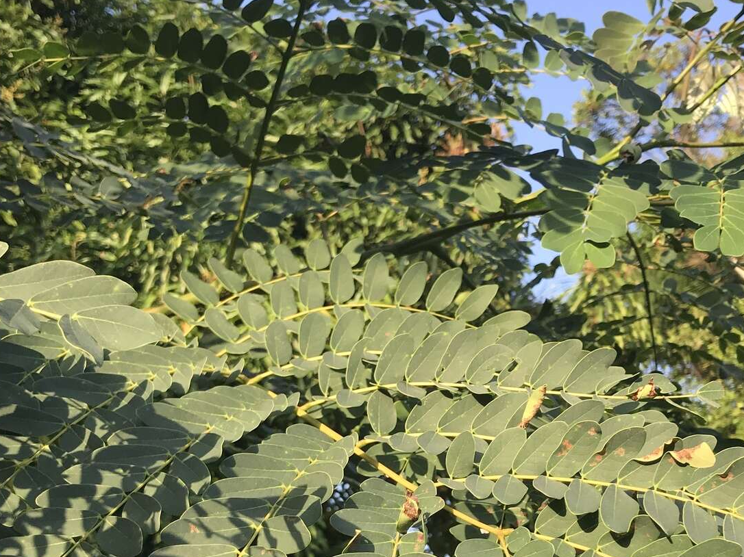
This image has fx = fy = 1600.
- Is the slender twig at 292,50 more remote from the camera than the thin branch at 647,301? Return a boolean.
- False
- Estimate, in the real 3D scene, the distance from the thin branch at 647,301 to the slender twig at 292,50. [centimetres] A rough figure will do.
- Around 34 centimeters.
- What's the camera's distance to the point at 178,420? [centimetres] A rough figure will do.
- Around 78 centimeters.
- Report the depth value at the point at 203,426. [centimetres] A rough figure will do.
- Around 78 centimeters.
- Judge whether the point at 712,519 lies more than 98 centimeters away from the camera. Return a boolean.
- False
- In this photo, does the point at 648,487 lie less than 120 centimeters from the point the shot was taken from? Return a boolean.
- True
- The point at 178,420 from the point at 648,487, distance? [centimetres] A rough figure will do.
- Around 23 centimeters.
